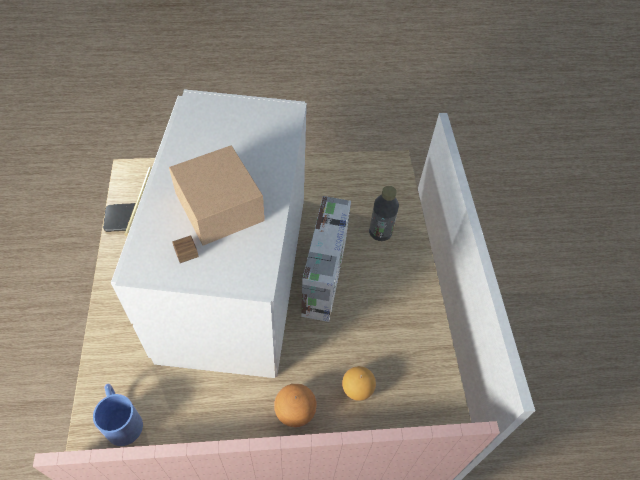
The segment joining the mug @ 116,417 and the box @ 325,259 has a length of 0.483 m.
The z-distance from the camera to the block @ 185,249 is 0.887 m.
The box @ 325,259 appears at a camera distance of 1.094 m.
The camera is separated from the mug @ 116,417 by 1.058 m.
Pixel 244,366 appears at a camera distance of 1.085 m.
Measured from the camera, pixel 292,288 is 1.233 m away.
